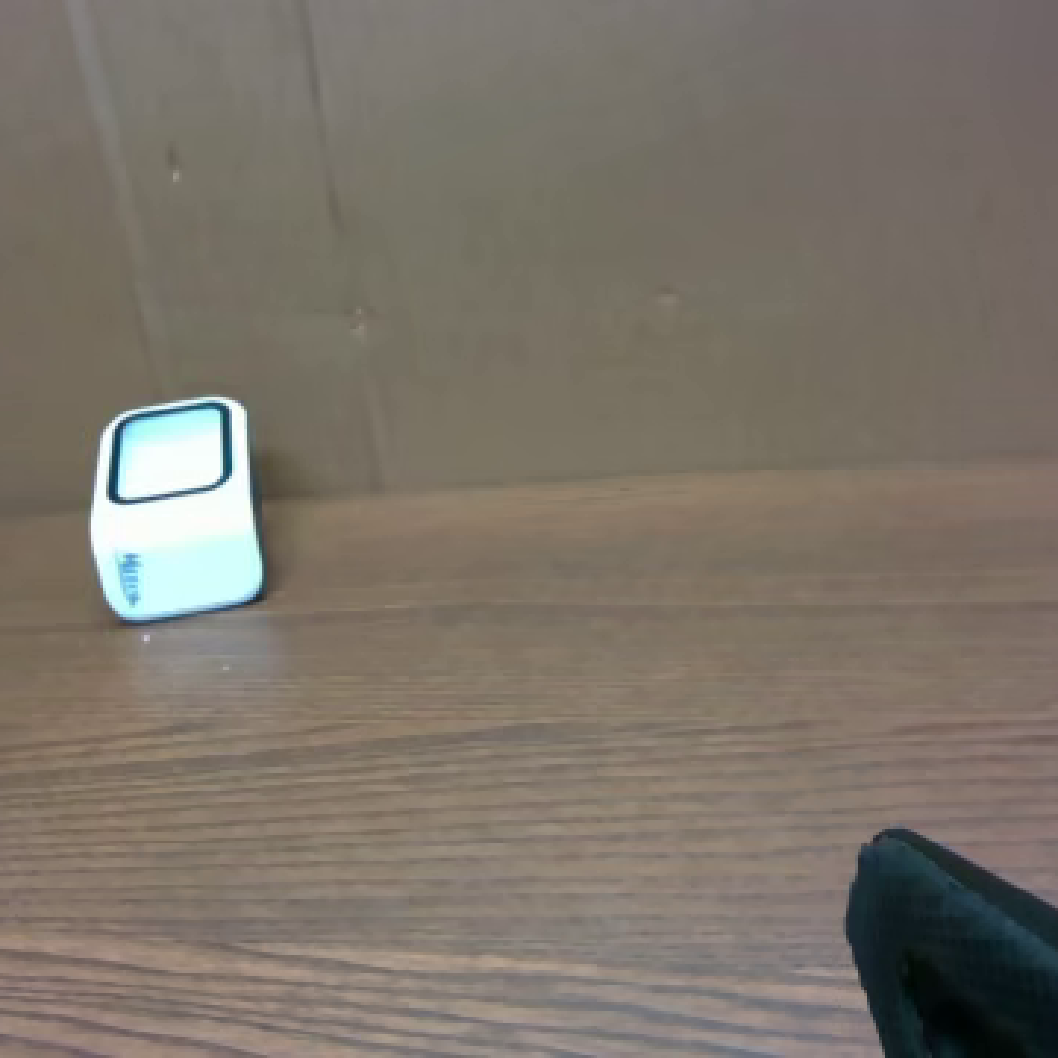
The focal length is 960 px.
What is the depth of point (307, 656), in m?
0.48
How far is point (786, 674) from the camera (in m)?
0.42
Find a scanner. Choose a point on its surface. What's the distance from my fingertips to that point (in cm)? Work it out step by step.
Where the fingertips would meet: at (398, 875), depth ≈ 9.5 cm
Scanner: at (177, 509), depth ≈ 51.5 cm
Forward = object depth − fingertip depth = 51.5 − 9.5 = 42.0 cm
Right of the fingertips ≈ -12.0 cm
Down from the fingertips ≈ -4.3 cm
Straight-line distance = √(forward² + right² + down²) = √(42.0² + (-12.0)² + (-4.3)²) = 43.9 cm
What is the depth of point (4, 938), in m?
0.34
